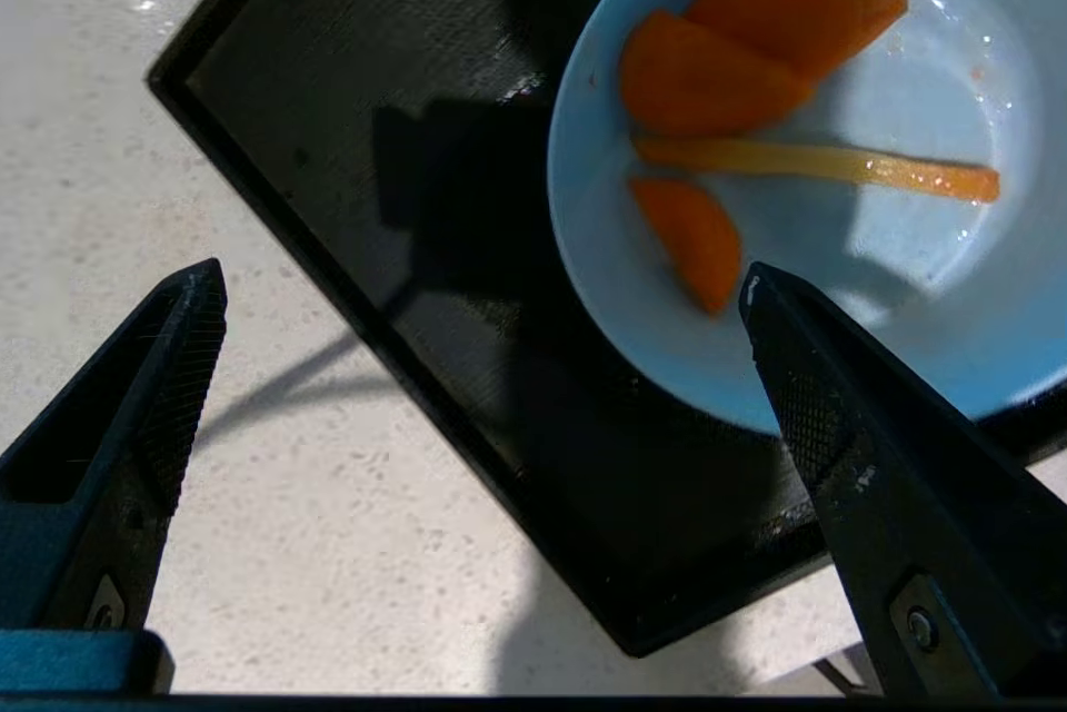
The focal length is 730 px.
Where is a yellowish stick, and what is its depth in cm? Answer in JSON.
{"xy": [748, 157], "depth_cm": 19.5}
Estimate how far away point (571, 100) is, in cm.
18.0
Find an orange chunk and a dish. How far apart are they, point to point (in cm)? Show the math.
Orange chunk: at (694, 226), depth ≈ 19.7 cm
Dish: at (837, 231), depth ≈ 19.7 cm
Offset in the image plane ≈ 4.0 cm
Depth offset = 19.7 - 19.7 = 0.0 cm
Distance = sqrt(offset in the image plane^2 + depth offset^2) = sqrt(4.0^2 + 0.0^2) = 4.0 cm
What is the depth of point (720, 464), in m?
0.240
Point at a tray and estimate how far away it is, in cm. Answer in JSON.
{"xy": [358, 70], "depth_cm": 24.2}
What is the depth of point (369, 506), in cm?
28.8
